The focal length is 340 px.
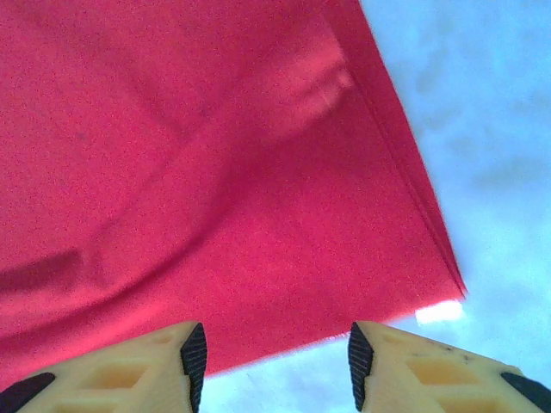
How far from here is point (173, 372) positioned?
0.226 feet

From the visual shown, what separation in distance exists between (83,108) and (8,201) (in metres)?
0.070

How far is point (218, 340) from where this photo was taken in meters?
0.170

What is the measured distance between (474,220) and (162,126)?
0.459 feet

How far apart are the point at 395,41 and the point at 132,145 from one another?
0.401ft

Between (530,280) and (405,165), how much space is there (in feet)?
0.226

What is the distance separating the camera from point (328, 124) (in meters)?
0.139

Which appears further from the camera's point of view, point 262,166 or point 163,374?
point 262,166

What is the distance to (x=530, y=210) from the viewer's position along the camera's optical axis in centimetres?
13.1

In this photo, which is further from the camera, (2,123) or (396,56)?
(2,123)

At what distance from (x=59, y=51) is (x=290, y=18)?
0.110 metres

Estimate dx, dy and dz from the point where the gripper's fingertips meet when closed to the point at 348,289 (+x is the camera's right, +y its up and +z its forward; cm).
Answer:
(3.2, 0.0, 5.8)

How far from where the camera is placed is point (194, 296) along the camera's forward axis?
0.167 meters

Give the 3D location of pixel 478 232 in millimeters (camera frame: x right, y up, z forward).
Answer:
(82, -9, 136)

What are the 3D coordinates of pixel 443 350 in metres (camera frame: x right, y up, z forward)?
(0.036, -0.030, 0.072)

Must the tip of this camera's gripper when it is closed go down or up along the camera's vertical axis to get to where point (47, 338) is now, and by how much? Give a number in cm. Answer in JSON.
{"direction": "down", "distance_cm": 3.7}

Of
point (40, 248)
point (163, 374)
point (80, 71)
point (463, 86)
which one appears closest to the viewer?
point (163, 374)

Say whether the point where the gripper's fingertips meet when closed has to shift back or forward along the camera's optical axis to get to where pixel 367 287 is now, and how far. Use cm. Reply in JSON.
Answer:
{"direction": "forward", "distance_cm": 5.6}

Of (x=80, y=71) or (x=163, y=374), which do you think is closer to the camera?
(x=163, y=374)

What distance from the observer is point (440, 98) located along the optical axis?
0.130 metres

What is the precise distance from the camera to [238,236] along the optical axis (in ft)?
0.513

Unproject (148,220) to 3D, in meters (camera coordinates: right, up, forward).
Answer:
(-0.062, -0.005, 0.164)

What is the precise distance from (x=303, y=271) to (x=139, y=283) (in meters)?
0.085

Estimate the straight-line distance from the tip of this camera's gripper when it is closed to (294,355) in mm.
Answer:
78

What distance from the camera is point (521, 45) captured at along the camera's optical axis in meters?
0.121

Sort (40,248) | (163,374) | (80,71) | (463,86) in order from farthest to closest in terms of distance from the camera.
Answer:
1. (40,248)
2. (80,71)
3. (463,86)
4. (163,374)

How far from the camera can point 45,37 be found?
0.157m
